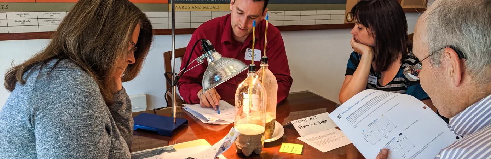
For this photo, is the maroon polo shirt at (x=234, y=51) or the bottle with liquid at (x=250, y=113) closer to the camera? The bottle with liquid.
For this photo, is the stack of paper at (x=212, y=113) or pixel (x=41, y=24) closer to the camera? The stack of paper at (x=212, y=113).
For this photo, is pixel (x=354, y=123) or pixel (x=313, y=57) closer to the camera? Pixel (x=354, y=123).
how far away is pixel (x=386, y=132) from the camera in this shot
A rough figure will do. 1.2 m.
Could you tell me how far apart the bottle with liquid at (x=250, y=113) and the maroon polo shirt at (x=234, y=51) really are? A rough figure will do. 0.7 m.
How far would I have to move to get from pixel (x=41, y=24) to the stack of paper at (x=212, y=113) in a straight line? A rough figure will do. 0.9 m.
